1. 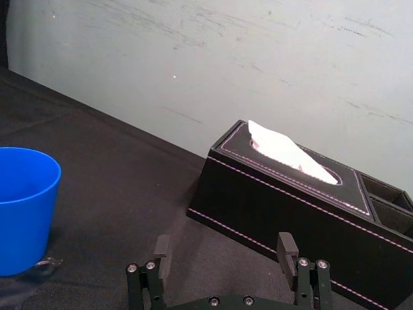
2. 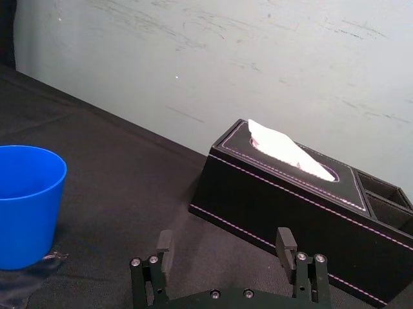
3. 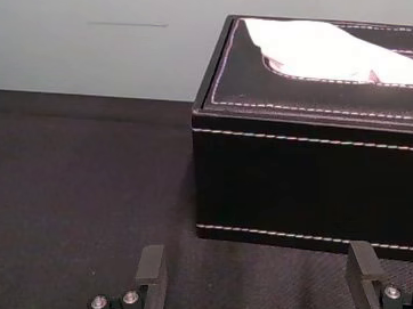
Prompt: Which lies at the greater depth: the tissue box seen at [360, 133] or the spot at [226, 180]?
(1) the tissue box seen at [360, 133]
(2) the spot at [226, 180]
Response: 2

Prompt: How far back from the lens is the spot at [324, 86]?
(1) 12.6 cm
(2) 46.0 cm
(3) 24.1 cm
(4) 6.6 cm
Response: 3

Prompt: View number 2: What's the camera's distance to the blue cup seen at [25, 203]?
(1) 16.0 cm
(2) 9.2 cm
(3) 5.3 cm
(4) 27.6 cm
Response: 1

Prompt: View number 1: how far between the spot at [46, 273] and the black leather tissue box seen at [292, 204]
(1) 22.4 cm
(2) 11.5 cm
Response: 1

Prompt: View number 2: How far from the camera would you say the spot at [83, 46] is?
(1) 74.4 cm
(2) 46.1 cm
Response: 1

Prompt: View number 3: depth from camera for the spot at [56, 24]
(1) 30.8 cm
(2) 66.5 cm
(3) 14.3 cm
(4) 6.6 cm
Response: 2

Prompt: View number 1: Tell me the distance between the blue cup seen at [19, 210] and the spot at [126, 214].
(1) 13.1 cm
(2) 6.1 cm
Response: 1

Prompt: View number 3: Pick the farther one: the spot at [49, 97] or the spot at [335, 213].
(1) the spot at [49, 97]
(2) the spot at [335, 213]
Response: 1

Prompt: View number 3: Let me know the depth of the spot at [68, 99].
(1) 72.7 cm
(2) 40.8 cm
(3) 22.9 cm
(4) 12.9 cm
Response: 2

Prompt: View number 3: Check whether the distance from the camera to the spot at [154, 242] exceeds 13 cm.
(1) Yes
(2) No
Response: 1

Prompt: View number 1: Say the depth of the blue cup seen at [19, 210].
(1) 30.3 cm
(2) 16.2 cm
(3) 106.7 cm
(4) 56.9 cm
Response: 2

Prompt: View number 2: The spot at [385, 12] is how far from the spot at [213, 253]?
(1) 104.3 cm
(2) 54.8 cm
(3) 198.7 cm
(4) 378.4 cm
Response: 2

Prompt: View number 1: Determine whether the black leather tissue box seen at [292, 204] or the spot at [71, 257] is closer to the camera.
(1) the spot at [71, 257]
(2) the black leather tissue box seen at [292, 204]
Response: 1

